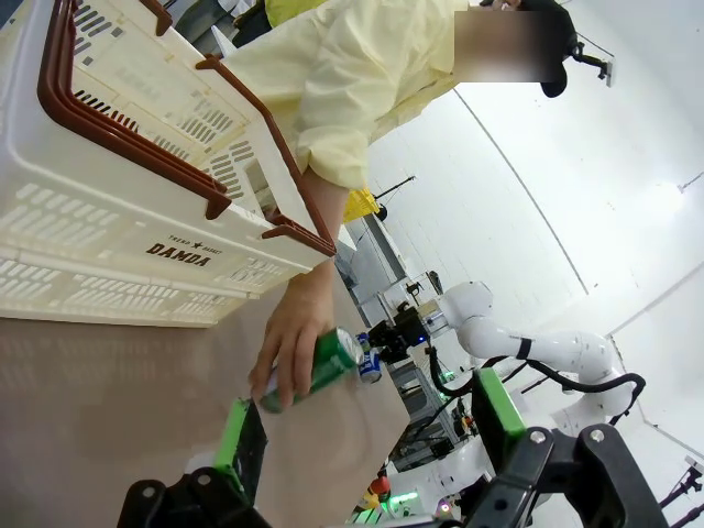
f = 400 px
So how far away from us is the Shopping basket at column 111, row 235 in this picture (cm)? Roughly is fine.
23
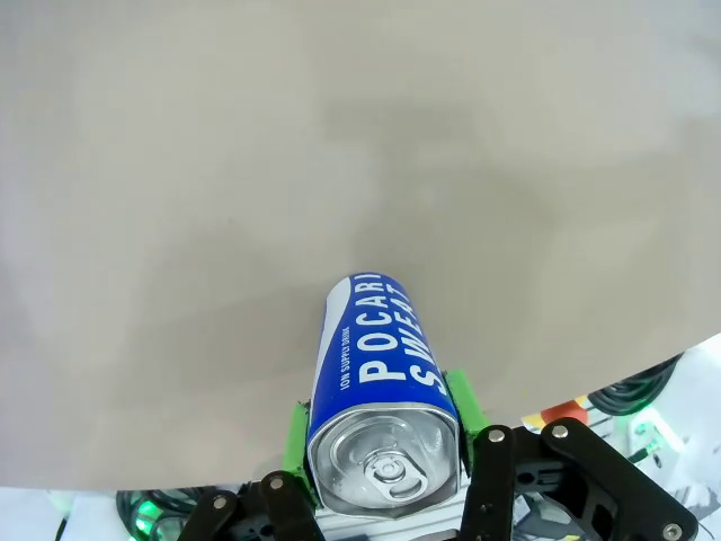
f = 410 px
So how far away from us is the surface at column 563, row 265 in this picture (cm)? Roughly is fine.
24
